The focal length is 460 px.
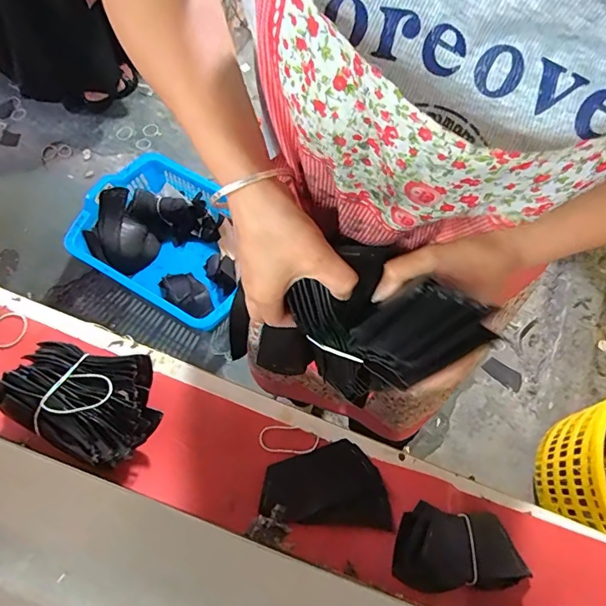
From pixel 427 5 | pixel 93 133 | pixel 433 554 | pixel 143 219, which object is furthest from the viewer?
pixel 93 133

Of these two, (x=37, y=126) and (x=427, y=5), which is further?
(x=37, y=126)

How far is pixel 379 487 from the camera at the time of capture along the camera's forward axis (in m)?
0.49

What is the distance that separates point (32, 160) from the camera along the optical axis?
1.61 m

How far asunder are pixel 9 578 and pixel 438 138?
36.2 cm

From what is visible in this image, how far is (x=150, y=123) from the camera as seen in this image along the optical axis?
64.99 inches

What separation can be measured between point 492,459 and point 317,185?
45.45 inches

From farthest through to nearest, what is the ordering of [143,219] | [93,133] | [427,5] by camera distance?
[93,133]
[143,219]
[427,5]

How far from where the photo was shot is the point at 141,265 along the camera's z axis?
4.821 ft

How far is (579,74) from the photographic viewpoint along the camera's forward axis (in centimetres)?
19.6

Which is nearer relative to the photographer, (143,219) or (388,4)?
(388,4)

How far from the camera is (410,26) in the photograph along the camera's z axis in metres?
0.20

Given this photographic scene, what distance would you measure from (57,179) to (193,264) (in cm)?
59.0

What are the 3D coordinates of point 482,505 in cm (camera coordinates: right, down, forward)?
(19.2, 21.6, 49.6)

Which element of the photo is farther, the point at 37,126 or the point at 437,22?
the point at 37,126

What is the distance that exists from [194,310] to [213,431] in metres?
0.88

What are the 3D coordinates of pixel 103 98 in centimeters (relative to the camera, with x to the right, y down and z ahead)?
(-72.7, -74.5, 169.6)

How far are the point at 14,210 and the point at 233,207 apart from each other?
5.126ft

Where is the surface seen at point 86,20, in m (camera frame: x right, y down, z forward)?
(-0.702, -0.916, 1.505)

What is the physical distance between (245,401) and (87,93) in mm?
1534

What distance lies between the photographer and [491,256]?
1.095 feet

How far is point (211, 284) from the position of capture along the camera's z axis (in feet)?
4.62

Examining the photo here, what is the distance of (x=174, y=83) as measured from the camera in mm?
309
